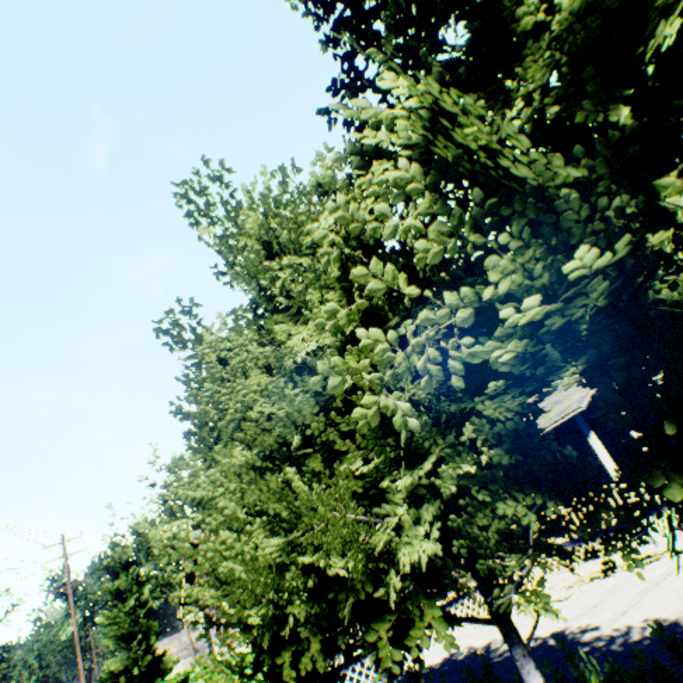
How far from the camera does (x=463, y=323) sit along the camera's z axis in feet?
5.81

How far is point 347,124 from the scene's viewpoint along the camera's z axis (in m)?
4.38

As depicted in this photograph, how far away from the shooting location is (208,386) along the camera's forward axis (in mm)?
3717

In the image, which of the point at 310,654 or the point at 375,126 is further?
the point at 310,654

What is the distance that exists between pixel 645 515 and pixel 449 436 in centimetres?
151

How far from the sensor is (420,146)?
2492 mm

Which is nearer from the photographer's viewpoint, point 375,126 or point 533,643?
point 375,126

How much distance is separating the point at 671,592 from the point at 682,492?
32.5 ft

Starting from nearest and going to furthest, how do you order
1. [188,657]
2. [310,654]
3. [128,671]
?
[310,654], [128,671], [188,657]

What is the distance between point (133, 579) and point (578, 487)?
5517cm

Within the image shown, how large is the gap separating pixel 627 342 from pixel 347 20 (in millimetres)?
3308

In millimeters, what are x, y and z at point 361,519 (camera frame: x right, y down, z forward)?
(165, 1470, 3586)

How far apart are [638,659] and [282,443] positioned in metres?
4.20

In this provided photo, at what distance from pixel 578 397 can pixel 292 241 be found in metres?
14.0

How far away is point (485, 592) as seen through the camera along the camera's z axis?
368 centimetres

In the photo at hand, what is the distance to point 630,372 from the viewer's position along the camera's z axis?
161cm

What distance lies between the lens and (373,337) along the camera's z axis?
1.86 m

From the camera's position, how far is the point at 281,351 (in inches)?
153

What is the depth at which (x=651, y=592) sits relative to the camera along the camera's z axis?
29.5 ft

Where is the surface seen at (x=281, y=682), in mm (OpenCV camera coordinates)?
(-886, 5032, 6304)

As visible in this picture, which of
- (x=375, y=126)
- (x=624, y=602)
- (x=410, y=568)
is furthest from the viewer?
(x=624, y=602)

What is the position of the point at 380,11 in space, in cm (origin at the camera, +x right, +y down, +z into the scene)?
(31, -249, 360)

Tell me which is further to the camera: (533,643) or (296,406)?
(533,643)
